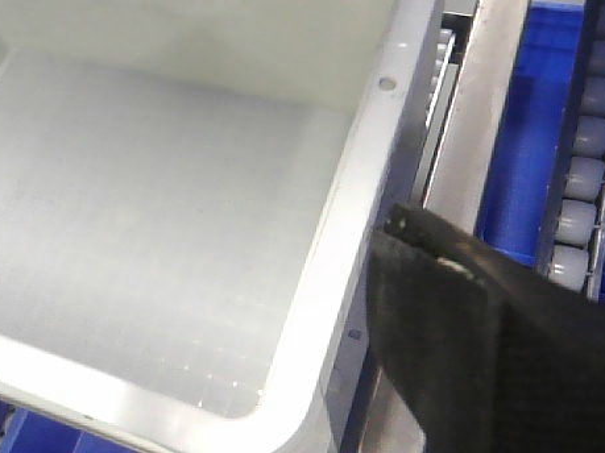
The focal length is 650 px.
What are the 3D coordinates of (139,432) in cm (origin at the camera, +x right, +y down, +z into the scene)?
(-4.9, 6.2, 19.4)

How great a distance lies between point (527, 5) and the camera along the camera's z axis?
0.53m

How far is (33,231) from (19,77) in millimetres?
138

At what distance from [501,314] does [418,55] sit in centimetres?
18.4

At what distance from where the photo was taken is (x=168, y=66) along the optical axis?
19.97 inches

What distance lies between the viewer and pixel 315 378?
0.624 ft

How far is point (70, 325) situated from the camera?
0.45 m

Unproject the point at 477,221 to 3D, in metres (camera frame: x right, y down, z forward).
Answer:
(0.115, -0.003, 0.441)

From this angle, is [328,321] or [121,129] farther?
[121,129]

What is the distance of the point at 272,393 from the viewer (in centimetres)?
19.2

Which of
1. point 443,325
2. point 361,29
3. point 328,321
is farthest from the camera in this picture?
point 361,29

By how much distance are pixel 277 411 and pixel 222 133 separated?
0.35m

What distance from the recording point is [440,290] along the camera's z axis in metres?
0.10

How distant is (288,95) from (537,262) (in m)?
0.21

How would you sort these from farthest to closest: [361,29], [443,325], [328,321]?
[361,29] > [328,321] > [443,325]

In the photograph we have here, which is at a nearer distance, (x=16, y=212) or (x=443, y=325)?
(x=443, y=325)

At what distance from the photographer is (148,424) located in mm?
196

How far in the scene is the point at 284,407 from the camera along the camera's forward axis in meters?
0.19

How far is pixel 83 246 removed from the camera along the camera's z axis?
1.569 feet

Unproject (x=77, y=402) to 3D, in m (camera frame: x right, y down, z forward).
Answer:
(-0.071, 0.056, 0.203)

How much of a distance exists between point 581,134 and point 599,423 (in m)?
0.48

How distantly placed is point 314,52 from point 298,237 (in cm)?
13.0

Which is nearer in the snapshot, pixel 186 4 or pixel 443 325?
pixel 443 325
